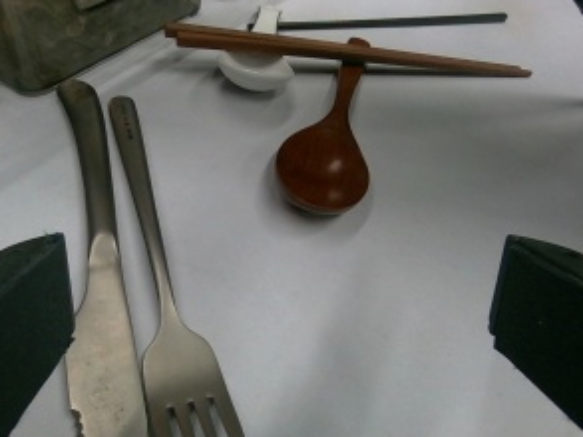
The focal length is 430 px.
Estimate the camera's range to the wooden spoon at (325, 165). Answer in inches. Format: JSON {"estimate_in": 7.6}
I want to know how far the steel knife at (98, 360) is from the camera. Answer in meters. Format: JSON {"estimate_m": 0.124}
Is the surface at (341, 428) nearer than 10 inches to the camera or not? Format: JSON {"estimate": true}
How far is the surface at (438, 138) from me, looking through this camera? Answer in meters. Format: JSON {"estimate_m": 0.249}
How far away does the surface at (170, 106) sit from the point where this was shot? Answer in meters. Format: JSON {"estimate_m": 0.218}
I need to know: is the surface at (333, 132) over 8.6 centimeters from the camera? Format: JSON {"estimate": true}
